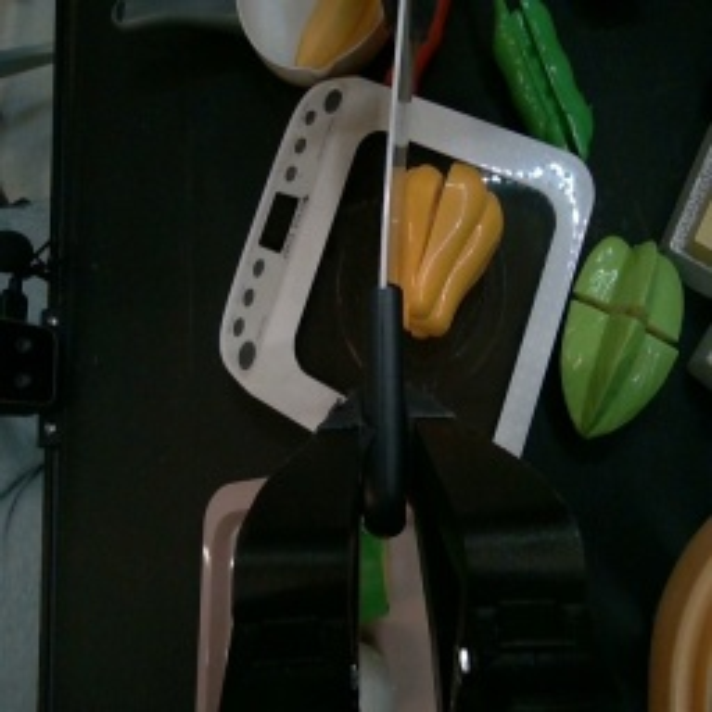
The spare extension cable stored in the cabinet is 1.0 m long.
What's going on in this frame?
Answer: A black gripper holds a knife over a white-framed appliance with a yellow toy vegetable on its dark top, with green toy produce and some containers around it on a black surface.
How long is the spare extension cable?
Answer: The spare extension cable is 1.0 m long.
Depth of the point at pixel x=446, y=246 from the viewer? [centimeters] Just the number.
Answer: 21
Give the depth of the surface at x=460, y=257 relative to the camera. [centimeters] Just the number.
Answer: 21
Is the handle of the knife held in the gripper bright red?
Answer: No, the handle held in the gripper is black.
